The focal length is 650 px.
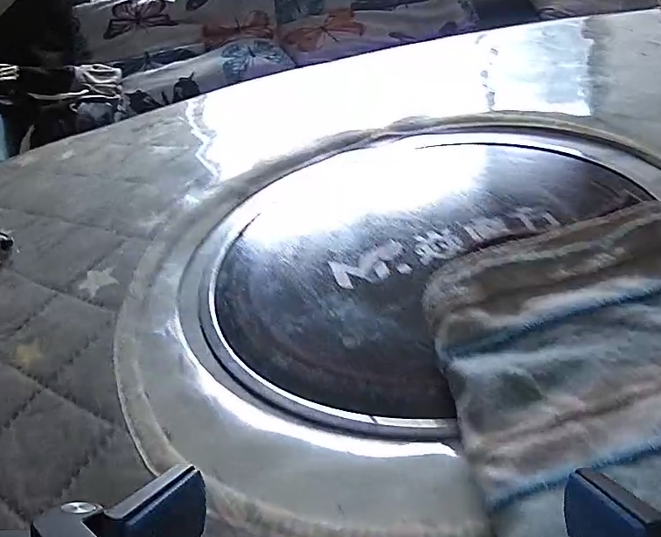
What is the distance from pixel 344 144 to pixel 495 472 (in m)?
0.286

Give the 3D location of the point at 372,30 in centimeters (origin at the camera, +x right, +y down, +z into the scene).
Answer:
(10.9, -68.4, 177.0)

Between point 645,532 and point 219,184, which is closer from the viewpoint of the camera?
point 645,532

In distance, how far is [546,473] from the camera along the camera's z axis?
0.533 ft

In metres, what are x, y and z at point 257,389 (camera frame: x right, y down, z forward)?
(-0.028, 0.046, 0.245)

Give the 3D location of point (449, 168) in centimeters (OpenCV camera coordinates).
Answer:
(6.8, -5.8, 36.9)

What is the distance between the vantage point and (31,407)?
255 mm

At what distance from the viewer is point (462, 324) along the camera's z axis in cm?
22.1

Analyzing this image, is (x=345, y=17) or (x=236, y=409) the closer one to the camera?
(x=236, y=409)

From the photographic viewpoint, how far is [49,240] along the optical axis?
1.267 feet

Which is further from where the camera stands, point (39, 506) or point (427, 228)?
point (427, 228)

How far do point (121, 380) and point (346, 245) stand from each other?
127 millimetres

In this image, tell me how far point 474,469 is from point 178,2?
1811 mm

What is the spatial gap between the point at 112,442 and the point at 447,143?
0.270 meters

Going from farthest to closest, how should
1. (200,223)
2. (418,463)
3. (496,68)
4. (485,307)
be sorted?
(496,68) → (200,223) → (485,307) → (418,463)

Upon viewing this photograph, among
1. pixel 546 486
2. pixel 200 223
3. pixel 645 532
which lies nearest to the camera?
pixel 645 532

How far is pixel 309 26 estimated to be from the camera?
1773 mm

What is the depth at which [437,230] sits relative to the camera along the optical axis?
31.6 centimetres

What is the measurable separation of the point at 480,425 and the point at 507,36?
1.586ft

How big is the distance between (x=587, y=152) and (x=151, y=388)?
0.274m

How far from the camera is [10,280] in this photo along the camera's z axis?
35.4 cm

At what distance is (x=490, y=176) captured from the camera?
1.166 feet

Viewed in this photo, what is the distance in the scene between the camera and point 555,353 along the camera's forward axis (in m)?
0.199
